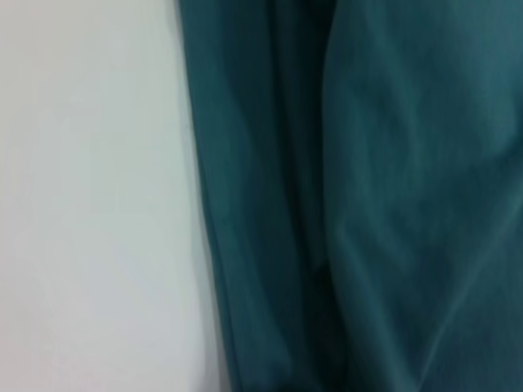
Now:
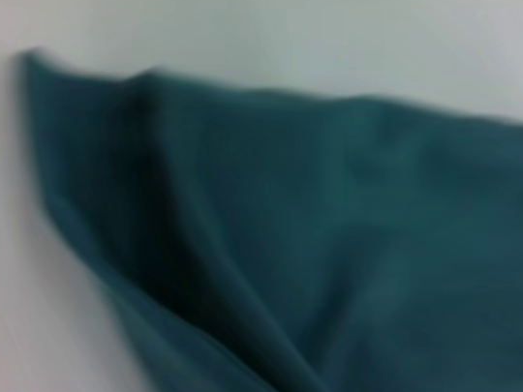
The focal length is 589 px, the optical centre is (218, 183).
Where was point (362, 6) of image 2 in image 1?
out of view
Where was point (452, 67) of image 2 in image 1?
out of view
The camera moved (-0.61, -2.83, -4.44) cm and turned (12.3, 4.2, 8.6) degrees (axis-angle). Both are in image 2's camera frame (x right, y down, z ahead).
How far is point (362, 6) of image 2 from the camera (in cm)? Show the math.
Same point in image 1: out of view, so can't triangulate
Depth ≈ 41.9 cm
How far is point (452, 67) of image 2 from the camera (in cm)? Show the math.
Same point in image 1: out of view, so can't triangulate
Depth ≈ 43.8 cm
